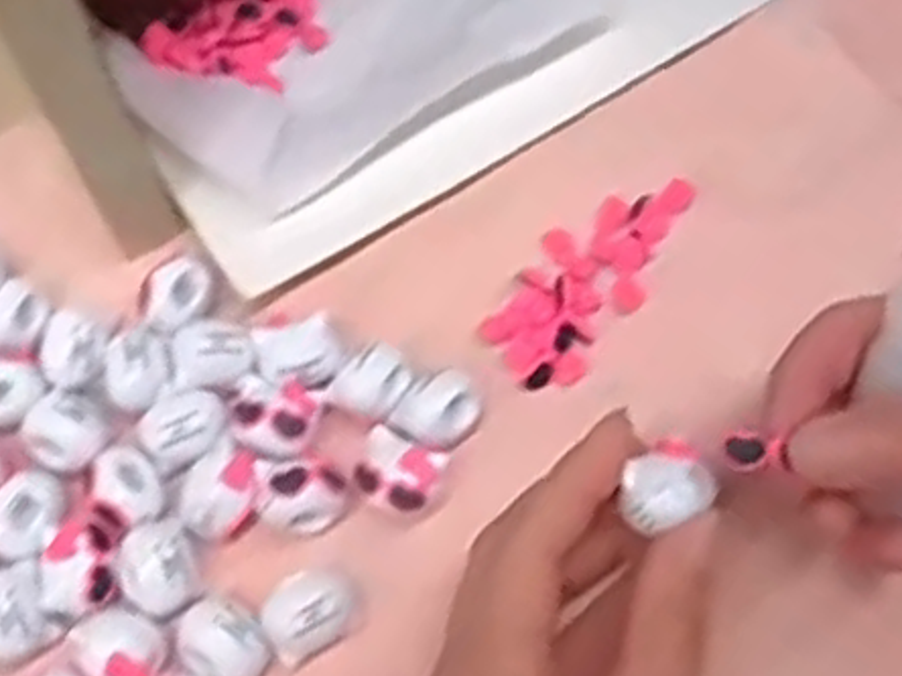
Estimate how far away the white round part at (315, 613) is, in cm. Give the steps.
Edge pixels: (265, 637), (353, 587)
Physical size: about 2.9 cm
Size in the image = sqrt((353 - 265)^2 + (637 - 587)^2) = 101 px
Focal length: about 1220 px
Distance from the camera = focal length * physical size / size in the image = 1220 * 2.9 / 101 = 35.0 cm
